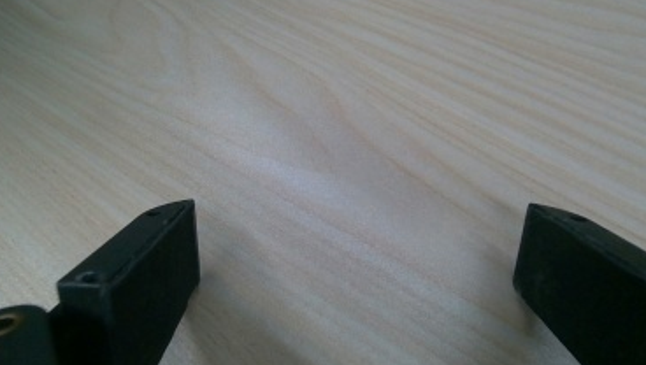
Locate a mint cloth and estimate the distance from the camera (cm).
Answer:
not in this picture
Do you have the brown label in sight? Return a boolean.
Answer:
false
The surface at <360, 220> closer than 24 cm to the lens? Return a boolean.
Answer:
true
